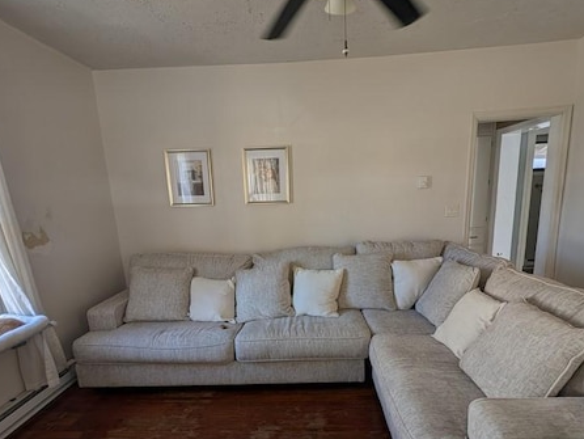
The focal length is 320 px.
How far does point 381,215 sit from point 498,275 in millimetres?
1253

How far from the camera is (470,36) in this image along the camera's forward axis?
2.63m

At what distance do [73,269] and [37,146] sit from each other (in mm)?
959

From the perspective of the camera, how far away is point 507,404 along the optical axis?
114 cm

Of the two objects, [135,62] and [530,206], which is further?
[530,206]

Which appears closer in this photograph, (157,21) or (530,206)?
(157,21)

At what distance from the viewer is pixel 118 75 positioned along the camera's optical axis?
3.11m

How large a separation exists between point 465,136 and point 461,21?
0.95 m

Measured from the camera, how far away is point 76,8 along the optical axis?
2.10 m

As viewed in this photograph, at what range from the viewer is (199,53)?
2782 millimetres

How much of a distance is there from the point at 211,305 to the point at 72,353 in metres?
1.17

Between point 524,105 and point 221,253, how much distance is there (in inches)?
121

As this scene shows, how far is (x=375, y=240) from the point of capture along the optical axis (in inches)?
121

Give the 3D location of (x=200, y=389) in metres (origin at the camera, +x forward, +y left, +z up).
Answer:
(2.27, 0.69, -1.30)

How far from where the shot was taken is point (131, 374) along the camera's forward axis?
2.23 meters

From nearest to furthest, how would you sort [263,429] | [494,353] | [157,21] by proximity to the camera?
[494,353]
[263,429]
[157,21]

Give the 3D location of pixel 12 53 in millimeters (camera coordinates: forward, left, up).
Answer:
(2307, 1884, 1095)

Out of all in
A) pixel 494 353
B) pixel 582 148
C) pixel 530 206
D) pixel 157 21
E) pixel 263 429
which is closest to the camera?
pixel 494 353

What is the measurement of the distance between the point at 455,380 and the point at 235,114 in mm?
2728

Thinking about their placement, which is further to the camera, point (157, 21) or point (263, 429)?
point (157, 21)

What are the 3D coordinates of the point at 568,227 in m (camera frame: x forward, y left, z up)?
(2.81, -2.49, -0.09)

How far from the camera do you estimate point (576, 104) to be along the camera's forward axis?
2.82 meters

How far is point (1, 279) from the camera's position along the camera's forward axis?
6.34ft
